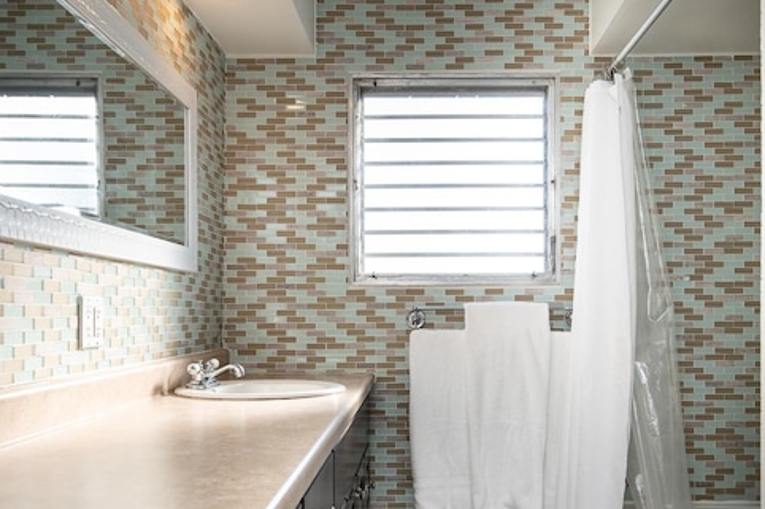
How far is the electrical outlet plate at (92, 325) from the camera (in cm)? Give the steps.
Opposite edges: (90, 295), (91, 349)
Physical size ≈ 12.8 cm
Size in pixels = √((91 - 90)² + (349 - 295)²) = 54 px
Focal length ≈ 670 px
Depth = focal length × physical size / size in pixels = 670 × 12.8 / 54 = 158.8 cm
